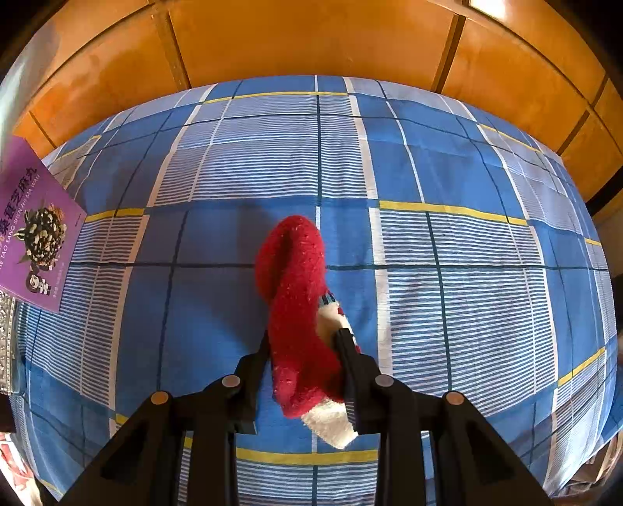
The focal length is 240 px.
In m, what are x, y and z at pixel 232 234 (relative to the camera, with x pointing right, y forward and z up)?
(-0.048, 0.150, 0.024)

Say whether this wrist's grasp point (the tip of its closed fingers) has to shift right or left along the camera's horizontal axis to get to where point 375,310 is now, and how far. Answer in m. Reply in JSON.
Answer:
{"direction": "right", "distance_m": 0.039}

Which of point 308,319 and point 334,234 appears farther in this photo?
point 334,234

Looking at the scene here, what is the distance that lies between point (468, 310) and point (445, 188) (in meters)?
0.10

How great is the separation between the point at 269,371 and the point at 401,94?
0.32 meters

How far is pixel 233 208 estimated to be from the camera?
0.514 feet

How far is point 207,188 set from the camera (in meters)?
0.16

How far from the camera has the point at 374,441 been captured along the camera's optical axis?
0.336 feet

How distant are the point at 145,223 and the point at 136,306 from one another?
2.62 inches

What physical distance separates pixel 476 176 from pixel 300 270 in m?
0.20

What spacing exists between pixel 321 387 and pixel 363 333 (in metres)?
0.05

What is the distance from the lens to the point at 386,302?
13.4 cm

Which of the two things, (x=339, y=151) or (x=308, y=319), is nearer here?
(x=308, y=319)

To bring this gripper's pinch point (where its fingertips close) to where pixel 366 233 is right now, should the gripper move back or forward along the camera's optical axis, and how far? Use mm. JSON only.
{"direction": "forward", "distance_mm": 20}

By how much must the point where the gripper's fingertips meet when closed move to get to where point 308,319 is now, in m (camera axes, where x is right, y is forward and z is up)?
(0.000, -0.027, 0.016)

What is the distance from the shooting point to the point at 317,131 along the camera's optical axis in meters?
0.19

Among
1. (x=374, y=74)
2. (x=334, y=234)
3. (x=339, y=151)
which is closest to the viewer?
(x=334, y=234)

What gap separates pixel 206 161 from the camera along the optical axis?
0.17 meters

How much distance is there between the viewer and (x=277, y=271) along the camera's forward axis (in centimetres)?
11.7

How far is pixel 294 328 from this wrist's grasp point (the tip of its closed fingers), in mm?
32

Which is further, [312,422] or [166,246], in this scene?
[166,246]

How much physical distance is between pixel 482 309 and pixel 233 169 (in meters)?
0.21

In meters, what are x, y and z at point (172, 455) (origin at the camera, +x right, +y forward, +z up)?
(-0.041, 0.049, -0.057)

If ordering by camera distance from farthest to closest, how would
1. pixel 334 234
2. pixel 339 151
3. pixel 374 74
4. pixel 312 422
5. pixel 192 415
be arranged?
pixel 374 74 > pixel 339 151 > pixel 334 234 > pixel 312 422 > pixel 192 415

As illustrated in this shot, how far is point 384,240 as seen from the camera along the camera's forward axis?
14.8 cm

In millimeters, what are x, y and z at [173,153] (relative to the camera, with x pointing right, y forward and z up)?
(-124, 180, 111)

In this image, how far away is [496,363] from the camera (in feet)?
0.38
